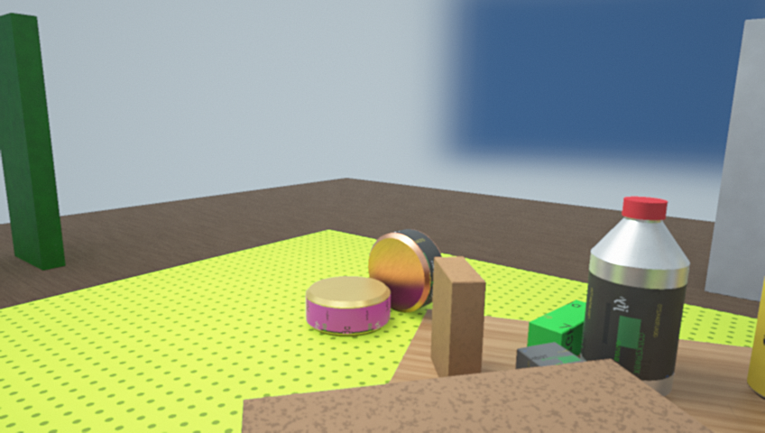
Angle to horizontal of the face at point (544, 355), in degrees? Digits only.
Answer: 0
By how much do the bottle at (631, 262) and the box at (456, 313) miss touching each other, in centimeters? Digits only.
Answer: 9.3
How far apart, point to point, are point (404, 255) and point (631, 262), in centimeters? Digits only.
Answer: 21.7
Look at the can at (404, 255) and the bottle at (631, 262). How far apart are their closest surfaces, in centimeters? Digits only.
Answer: 14.6
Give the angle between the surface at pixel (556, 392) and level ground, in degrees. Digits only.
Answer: 0
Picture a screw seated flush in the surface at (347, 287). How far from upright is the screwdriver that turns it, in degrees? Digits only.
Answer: 0
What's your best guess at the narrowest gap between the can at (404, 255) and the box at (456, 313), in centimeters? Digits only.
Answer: 7.6
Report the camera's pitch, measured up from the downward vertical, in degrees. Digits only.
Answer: 78
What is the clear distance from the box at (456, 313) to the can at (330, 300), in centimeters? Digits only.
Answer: 6.8
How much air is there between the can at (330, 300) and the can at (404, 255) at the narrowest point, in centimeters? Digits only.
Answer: 0.5
